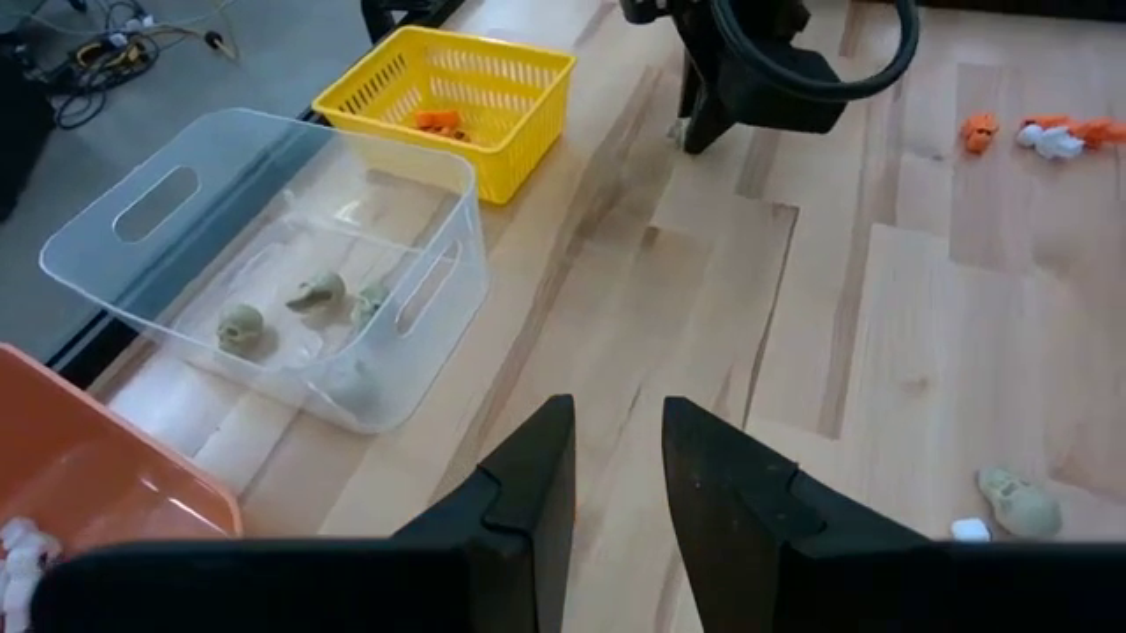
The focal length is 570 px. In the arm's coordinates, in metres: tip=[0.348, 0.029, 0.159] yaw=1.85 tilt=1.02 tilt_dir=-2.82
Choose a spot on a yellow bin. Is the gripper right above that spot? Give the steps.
Yellow bin: pixel (435, 69)
Spot straight below the gripper: (620, 611)
Offset right in the picture ≈ -0.123 m
Offset up in the picture ≈ 0.383 m
Picture right, in the arm's axes = (cos(yaw), sin(yaw)) = (cos(1.85), sin(1.85)) = (-0.276, 0.961)
Picture up, in the arm's axes = (-sin(yaw), cos(yaw)) = (-0.961, -0.276)
Move = offset right * picture right + offset up * picture up = -0.123 * (-0.276, 0.961) + 0.383 * (-0.961, -0.276) = (-0.334, -0.224) m
New position = tip + move = (0.348, 0.029) + (-0.334, -0.224) = (0.014, -0.195) m
Length of the move = sqrt((-0.334)^2 + (-0.224)^2) = 0.402 m
Lined up (within 0.02 m)? 0.402 >= 0.02, so no
